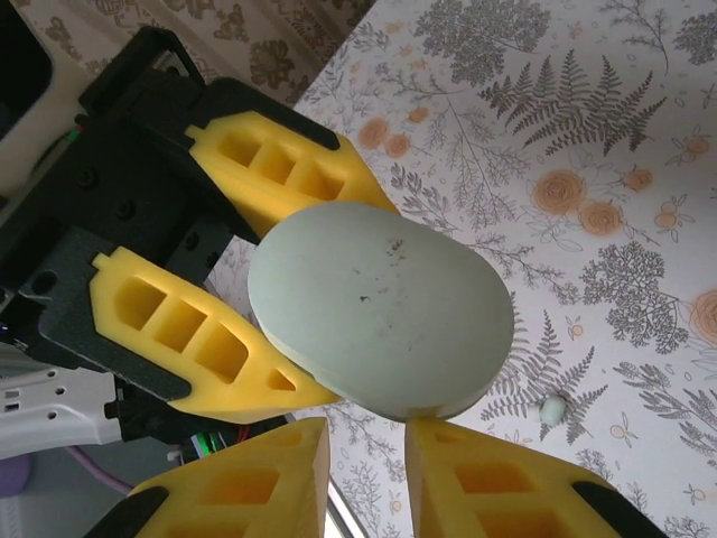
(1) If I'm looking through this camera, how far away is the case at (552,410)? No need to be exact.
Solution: 31 centimeters
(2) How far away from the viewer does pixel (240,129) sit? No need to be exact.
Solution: 12 centimeters
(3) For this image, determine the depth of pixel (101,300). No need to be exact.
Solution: 10 centimeters
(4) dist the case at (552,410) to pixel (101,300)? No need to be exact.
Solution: 31 centimeters
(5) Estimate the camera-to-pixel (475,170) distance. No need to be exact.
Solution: 41 centimeters
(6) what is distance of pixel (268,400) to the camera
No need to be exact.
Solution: 10 centimeters
